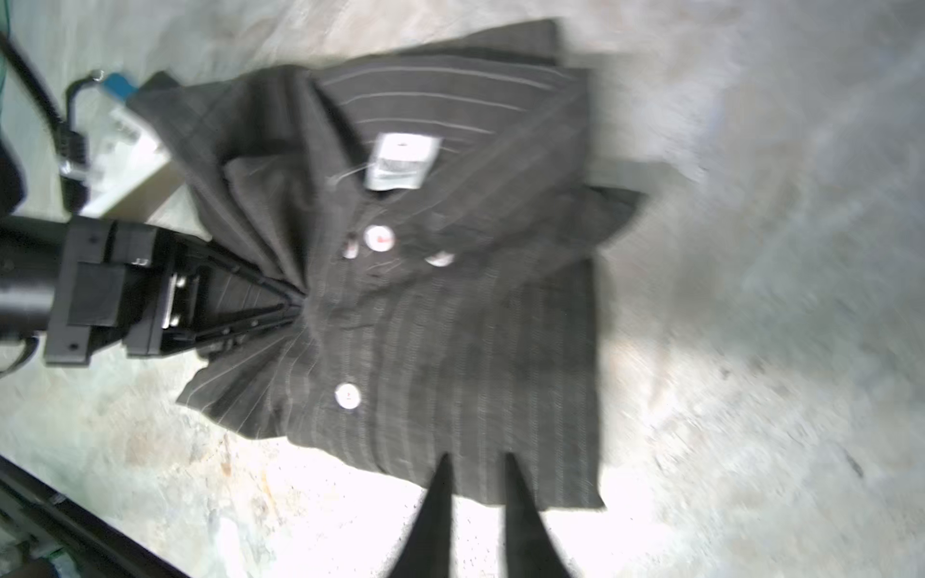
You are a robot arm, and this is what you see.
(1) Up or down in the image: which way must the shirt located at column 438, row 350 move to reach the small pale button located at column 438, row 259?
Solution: up
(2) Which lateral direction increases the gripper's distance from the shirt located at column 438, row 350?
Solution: right
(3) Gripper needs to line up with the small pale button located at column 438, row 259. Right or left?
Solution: left
